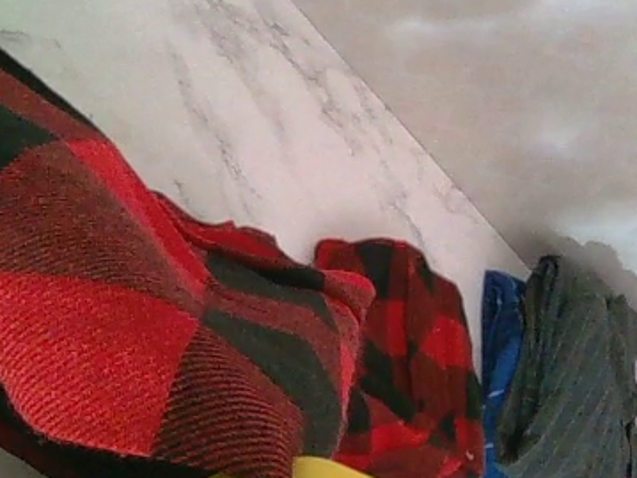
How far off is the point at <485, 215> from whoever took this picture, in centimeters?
66.2

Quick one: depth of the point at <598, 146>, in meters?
0.549

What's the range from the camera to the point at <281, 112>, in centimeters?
47.1

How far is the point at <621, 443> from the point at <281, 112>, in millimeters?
400

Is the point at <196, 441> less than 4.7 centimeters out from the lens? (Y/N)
N

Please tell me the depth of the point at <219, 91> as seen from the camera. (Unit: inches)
17.0

